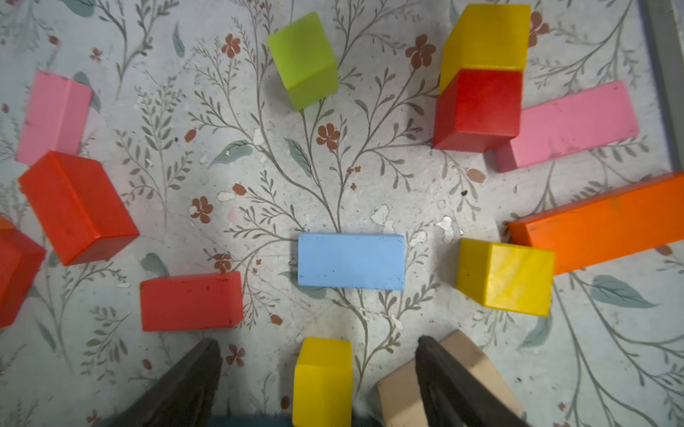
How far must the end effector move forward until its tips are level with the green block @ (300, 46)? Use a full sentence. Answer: The green block @ (300, 46) lies ahead of the gripper tips, along the gripper axis, by 88 mm.
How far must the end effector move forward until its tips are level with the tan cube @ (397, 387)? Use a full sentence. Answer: The tan cube @ (397, 387) lies ahead of the gripper tips, along the gripper axis, by 14 mm.
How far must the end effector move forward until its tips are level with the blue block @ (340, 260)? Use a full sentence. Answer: The blue block @ (340, 260) lies ahead of the gripper tips, along the gripper axis, by 47 mm.
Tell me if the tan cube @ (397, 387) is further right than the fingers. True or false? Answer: true
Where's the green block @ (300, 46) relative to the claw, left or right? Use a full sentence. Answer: With the gripper as reference, the green block @ (300, 46) sits to the left.
